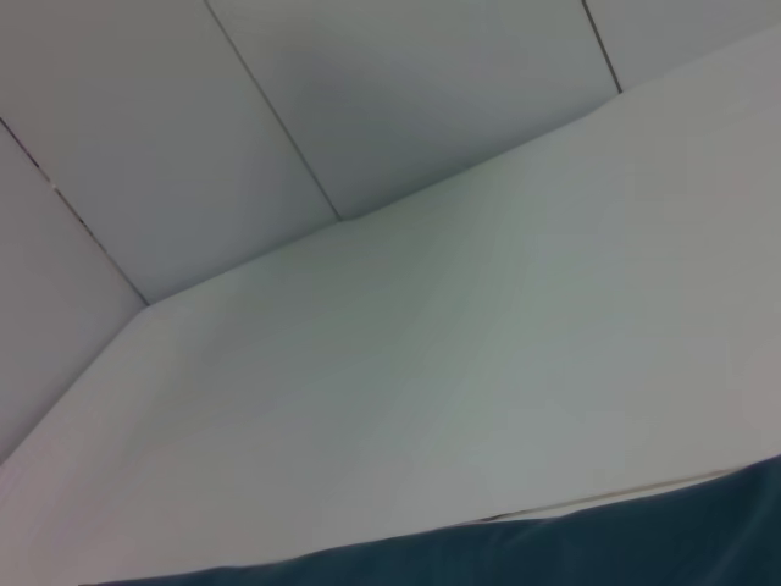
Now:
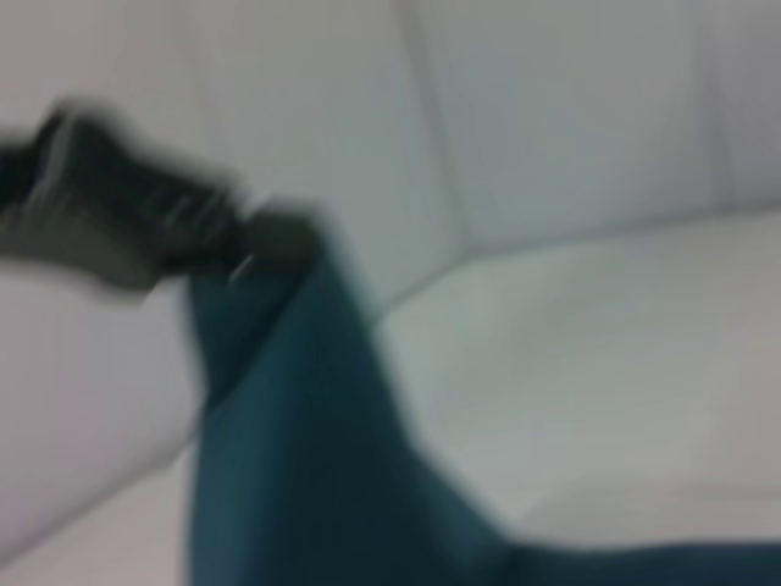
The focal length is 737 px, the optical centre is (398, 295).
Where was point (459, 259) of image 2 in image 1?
[135, 302]
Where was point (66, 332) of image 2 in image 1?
out of view
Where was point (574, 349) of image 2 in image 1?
[199, 414]
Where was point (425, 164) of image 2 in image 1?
[60, 225]
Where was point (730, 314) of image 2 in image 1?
[312, 345]
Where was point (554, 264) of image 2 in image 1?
[211, 294]
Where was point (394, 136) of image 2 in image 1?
[12, 212]
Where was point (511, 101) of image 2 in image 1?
[118, 150]
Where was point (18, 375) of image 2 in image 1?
out of view
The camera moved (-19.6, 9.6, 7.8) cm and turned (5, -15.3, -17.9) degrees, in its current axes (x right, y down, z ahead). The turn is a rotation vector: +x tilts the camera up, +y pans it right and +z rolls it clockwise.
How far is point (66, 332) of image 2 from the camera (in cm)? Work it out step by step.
Match in image 1: out of view, so can't triangulate
Depth by eye: about 70.6 cm
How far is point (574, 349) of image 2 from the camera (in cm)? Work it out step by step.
Match in image 1: (199, 414)
Lens distortion: small
Corrected for the turn = (199, 414) rotated by (-5, 15.3, 17.9) degrees = (360, 439)
Disparity in x = 360 - 574 = -214 px
Pixels from centre = 360 - 398 = -38 px
Depth = (focal length * move right - pixels from centre * move ahead) / disparity = (737 * (-19.6) - (-38) * 7.8) / (-214) = (-14445.2 - (-296.4)) / (-214) = -14148.8 / (-214) = 66.1 cm
